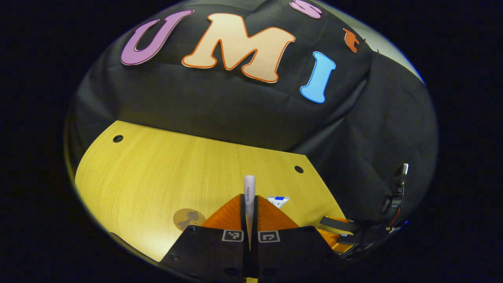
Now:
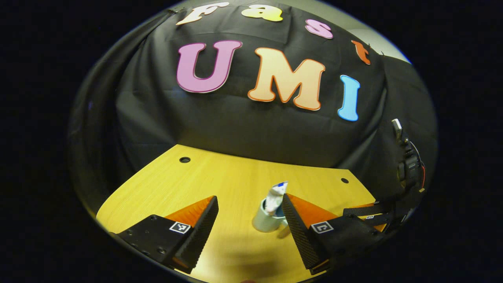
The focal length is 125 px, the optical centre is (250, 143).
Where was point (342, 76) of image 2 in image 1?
[315, 52]
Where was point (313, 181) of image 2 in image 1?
[257, 166]
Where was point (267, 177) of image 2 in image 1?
[201, 158]
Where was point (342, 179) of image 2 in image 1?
[295, 167]
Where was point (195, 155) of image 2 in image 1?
[129, 132]
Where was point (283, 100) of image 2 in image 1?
[228, 67]
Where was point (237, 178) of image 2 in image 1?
[166, 160]
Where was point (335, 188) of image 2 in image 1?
[284, 177]
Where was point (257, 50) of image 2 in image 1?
[210, 16]
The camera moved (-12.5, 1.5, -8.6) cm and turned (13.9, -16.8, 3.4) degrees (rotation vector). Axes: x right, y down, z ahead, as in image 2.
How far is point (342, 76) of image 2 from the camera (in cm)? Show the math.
Match in image 1: (315, 52)
Lens distortion: too large to triangulate
Depth ≈ 45.8 cm
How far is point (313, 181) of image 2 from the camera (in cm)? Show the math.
Match in image 1: (257, 166)
Lens distortion: too large to triangulate
Depth ≈ 54.0 cm
